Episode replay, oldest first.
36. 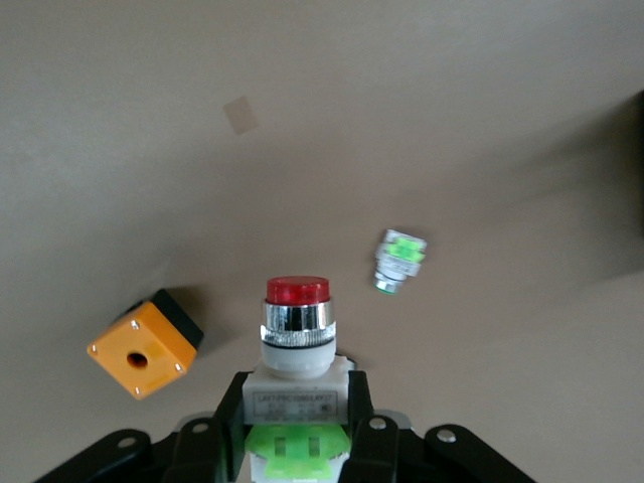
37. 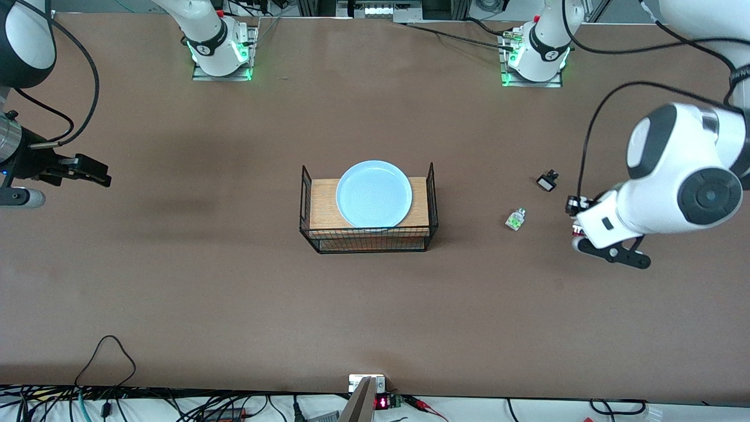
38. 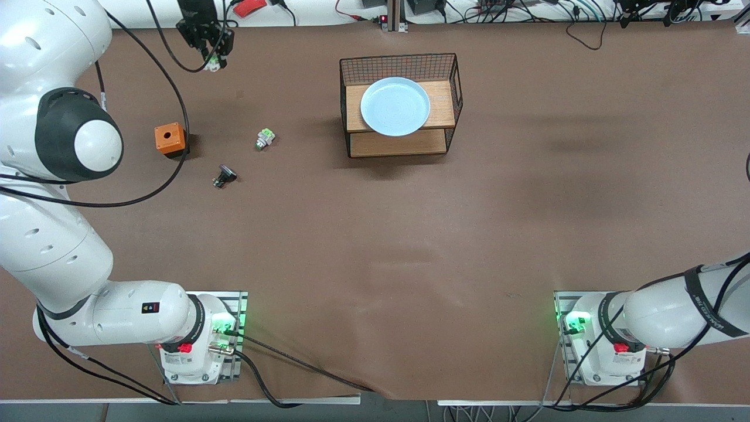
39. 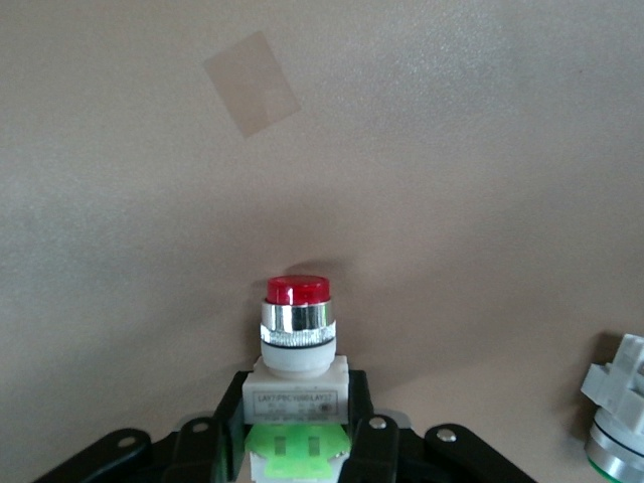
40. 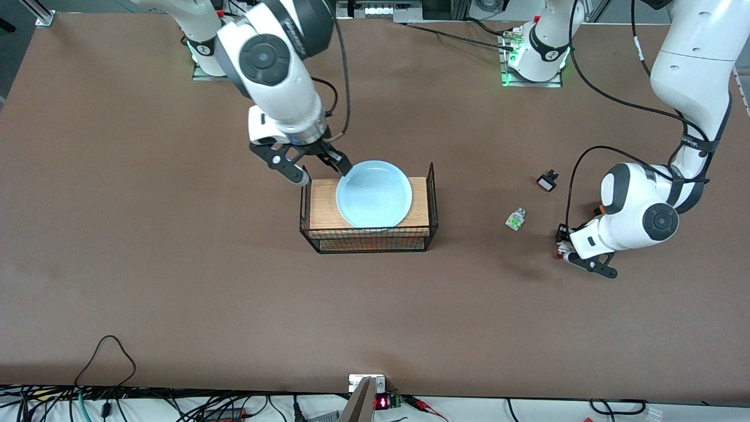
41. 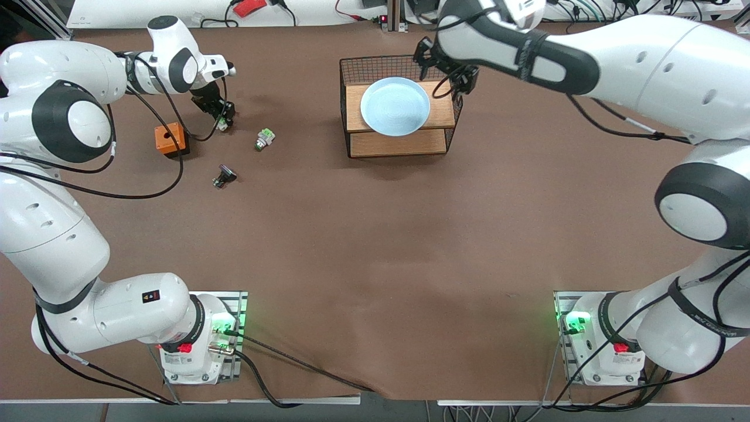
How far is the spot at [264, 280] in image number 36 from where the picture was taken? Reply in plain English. It's roughly 16.9 in from the lens.
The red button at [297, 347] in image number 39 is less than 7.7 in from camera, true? Yes
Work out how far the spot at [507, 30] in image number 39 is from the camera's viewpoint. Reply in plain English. Somewhere near 5.6 in.
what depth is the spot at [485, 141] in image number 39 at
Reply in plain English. Somewhere near 5.9 in.
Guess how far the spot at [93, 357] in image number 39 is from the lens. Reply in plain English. Somewhere near 6.2 in.
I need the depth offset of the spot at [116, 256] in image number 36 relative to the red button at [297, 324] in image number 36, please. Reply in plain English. I'd say 10.6 in.
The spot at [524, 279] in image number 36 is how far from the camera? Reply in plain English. 16.7 in or so.
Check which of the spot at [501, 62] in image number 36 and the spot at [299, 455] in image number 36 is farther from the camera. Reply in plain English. The spot at [501, 62] in image number 36 is deeper.
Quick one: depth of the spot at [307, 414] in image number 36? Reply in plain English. I'd say 5.7 in.
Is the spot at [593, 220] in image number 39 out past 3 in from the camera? Yes
